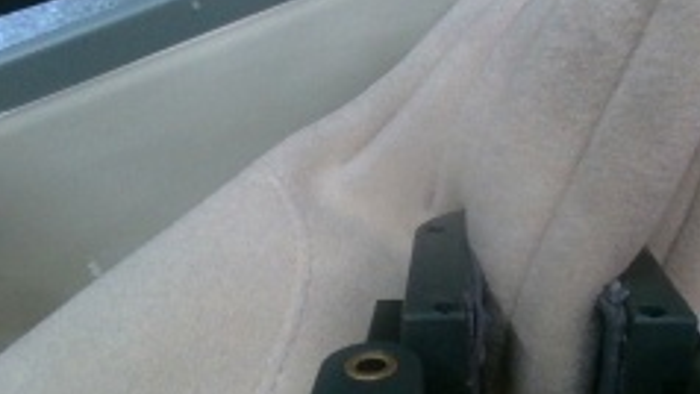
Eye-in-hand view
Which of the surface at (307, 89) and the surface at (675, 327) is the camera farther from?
The surface at (307, 89) sits farther back.
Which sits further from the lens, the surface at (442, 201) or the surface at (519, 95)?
The farther one is the surface at (442, 201).
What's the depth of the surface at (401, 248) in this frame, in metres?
0.101 m, roughly.
